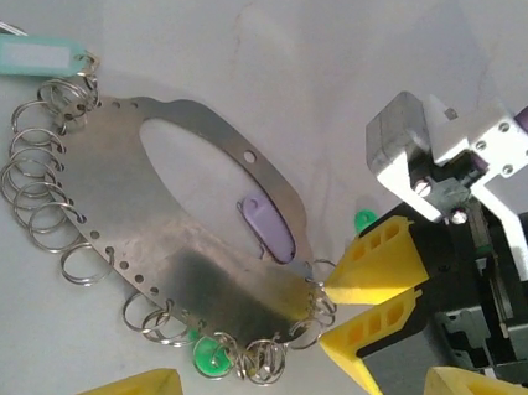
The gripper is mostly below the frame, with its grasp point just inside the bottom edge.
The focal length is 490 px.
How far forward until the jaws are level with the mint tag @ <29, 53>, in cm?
17.8

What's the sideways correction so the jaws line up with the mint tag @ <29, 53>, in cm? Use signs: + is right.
-13.4

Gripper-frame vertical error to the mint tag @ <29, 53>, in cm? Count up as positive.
3.9

